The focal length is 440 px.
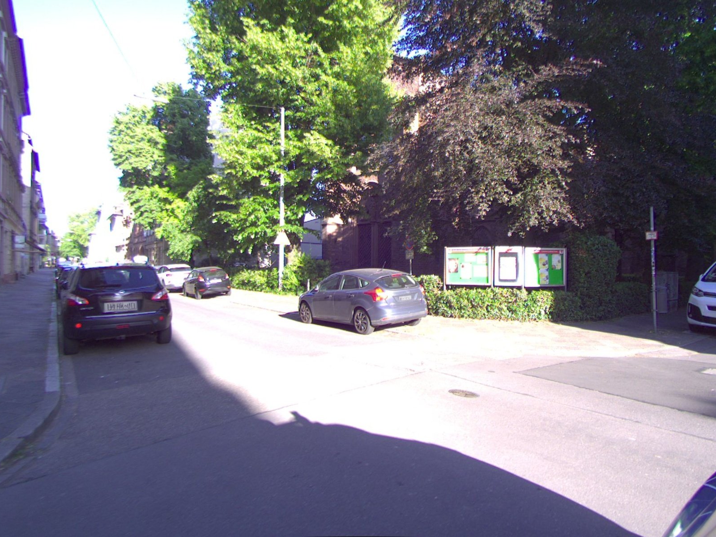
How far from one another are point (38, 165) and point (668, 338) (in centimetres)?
7610

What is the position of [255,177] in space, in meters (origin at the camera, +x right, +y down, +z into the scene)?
(-6.20, -5.31, 26.92)

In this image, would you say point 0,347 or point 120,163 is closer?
point 0,347

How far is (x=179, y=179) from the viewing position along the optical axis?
116ft

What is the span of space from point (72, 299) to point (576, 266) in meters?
12.1

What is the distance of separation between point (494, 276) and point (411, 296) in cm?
324

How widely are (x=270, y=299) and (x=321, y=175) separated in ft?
19.8

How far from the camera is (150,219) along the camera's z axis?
41.1 meters

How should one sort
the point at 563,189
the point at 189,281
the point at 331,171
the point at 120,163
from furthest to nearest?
the point at 120,163 > the point at 189,281 > the point at 331,171 > the point at 563,189

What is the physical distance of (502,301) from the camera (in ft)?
40.8

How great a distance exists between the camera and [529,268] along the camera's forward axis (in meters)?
12.4

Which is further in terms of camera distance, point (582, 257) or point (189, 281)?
point (189, 281)

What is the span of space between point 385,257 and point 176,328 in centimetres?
2651

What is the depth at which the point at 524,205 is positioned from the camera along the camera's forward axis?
1194 cm

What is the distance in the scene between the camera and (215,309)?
15870 millimetres

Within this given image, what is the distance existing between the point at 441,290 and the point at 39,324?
10611 mm

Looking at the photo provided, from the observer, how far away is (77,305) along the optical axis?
755 cm

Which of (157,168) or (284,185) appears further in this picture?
(157,168)

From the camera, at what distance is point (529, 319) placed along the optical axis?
39.7 ft

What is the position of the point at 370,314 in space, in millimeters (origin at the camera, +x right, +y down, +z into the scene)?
(292, 1028, 10295)

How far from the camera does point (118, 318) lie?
304 inches

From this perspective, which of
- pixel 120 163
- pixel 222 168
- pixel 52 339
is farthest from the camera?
pixel 120 163

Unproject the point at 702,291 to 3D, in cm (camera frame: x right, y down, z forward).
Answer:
(844, 54, 1084)
